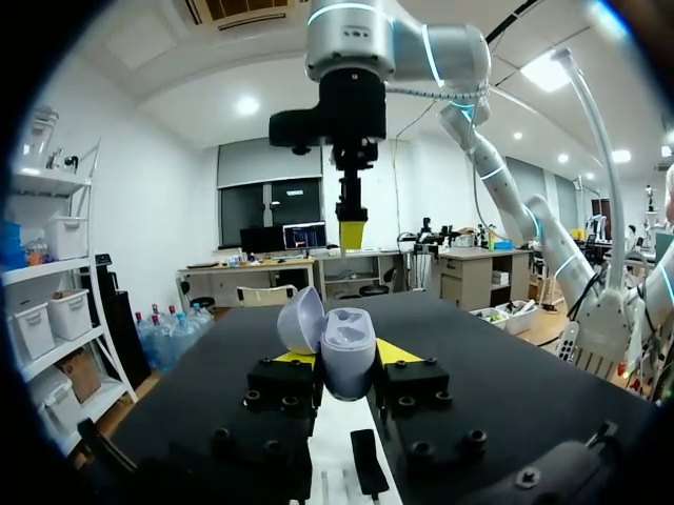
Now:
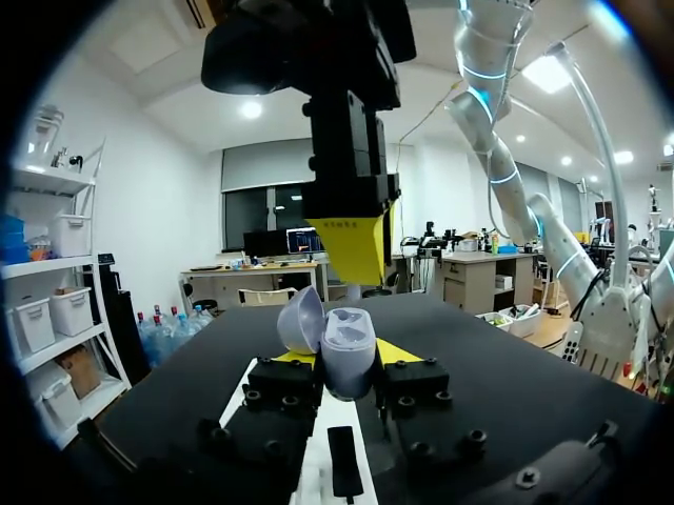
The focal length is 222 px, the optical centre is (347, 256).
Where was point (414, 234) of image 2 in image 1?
[411, 229]
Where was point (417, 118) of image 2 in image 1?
[414, 114]
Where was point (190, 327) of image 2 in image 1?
[188, 326]
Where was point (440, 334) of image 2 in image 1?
[441, 333]
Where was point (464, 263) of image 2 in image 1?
[461, 259]
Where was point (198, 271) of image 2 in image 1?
[195, 269]
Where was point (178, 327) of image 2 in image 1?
[177, 326]
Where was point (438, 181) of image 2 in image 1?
[435, 177]
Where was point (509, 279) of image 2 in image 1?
[505, 275]
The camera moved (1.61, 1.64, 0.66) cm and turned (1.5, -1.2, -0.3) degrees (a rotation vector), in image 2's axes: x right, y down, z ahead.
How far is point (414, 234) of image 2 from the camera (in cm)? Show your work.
In image 1: (411, 229)
Lens distortion: small
Without the rotation = (411, 229) rotated by (-1.5, 1.2, 0.3) degrees = (416, 235)
Parallax in x = 416 - 414 = 2 px, too small to triangulate
Depth ~ 295.9 cm
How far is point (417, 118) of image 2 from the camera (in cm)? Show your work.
In image 1: (414, 114)
Lens distortion: too large to triangulate
Depth ~ 225.4 cm
